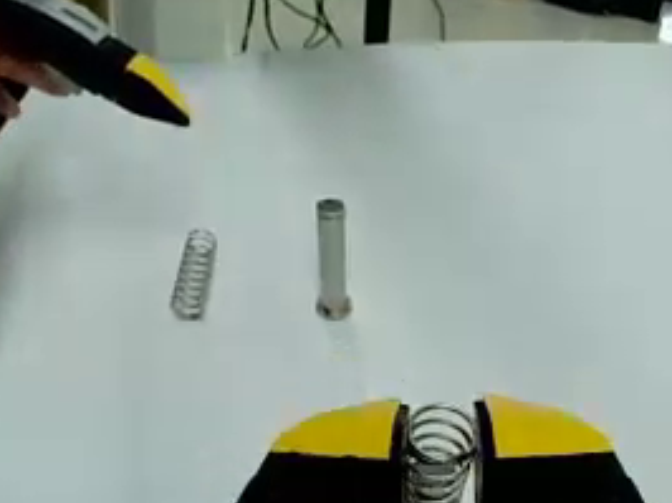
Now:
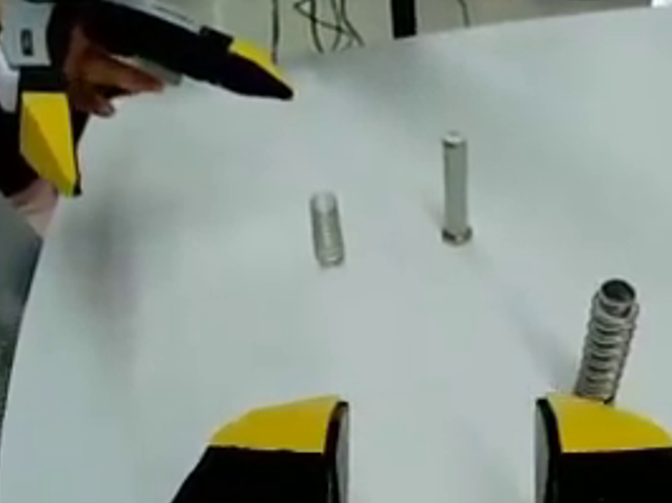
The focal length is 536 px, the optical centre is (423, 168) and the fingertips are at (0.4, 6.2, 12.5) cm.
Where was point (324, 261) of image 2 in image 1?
[181, 313]
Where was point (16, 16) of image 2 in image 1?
out of view
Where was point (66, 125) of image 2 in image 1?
out of view
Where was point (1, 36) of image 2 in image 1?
out of view
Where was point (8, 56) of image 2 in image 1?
out of view
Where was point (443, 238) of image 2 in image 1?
[317, 310]
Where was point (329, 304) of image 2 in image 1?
[181, 362]
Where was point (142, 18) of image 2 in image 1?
[46, 22]
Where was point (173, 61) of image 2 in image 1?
[71, 71]
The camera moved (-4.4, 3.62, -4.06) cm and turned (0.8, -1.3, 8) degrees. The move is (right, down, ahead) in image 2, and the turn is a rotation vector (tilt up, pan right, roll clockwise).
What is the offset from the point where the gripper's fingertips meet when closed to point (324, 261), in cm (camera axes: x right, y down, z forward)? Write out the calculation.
Match in image 1: (181, 313)
Lens distortion: too large to triangulate
Depth ≈ 26.5 cm
Right of the camera = (x − centre x) × depth ÷ focal length = (324 − 423) × 26.5 ÷ 536 = -4.9 cm
Down from the camera = (y − centre y) × depth ÷ focal length = (261 − 168) × 26.5 ÷ 536 = 4.6 cm
From the fingertips = (right, down, depth) − fingertips = (-4.9, 4.6, 26.5) − (0.4, 6.2, 12.5) = (-5.3, -1.6, 14.0) cm
Between the fingers? no
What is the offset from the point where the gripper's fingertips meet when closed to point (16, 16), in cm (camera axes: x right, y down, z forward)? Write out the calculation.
Match in image 1: out of view, so can't triangulate
Depth ≈ 20.3 cm
Right of the camera ≈ -20.4 cm
Down from the camera ≈ -7.6 cm
From the fingertips = (right, down, depth) − fingertips = (-20.4, -7.6, 20.3) − (0.4, 6.2, 12.5) = (-20.8, -13.8, 7.8) cm
Between the fingers? no
